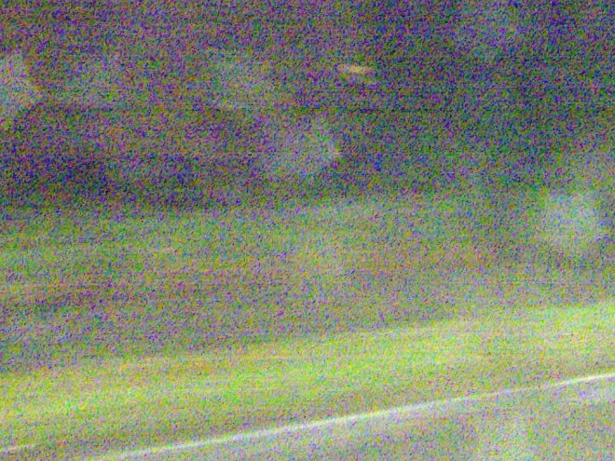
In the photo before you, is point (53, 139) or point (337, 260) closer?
point (337, 260)

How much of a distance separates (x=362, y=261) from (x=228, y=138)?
13638 mm

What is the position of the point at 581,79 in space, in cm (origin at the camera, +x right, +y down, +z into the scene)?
(405, -212, 1300)

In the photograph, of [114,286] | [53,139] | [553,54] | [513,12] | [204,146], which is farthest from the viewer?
[204,146]

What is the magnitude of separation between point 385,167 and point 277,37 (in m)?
2.87

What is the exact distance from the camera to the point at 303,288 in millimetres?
8545

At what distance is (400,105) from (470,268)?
24.9ft

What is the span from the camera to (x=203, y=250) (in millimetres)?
9148

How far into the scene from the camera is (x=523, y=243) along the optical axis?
10.5 meters

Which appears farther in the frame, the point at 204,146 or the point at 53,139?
the point at 204,146

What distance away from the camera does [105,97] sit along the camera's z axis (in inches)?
841

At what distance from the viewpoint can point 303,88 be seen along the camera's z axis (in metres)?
23.3

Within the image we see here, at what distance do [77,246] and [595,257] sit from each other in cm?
569

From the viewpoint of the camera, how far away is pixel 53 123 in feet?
68.6

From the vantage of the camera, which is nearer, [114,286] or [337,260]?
[114,286]

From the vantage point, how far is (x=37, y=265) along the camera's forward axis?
8.53 m

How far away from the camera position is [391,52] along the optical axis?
16736 millimetres

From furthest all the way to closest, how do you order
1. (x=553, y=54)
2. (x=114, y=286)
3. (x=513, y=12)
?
(x=513, y=12) → (x=553, y=54) → (x=114, y=286)

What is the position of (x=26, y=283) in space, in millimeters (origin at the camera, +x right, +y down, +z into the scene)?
(-2358, 415, 8228)

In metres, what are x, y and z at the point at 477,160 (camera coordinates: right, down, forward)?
(2.58, -1.01, 13.61)

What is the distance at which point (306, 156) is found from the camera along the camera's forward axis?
2363 centimetres

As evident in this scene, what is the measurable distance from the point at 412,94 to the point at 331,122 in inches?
291

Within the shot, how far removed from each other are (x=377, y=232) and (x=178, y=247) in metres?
2.19
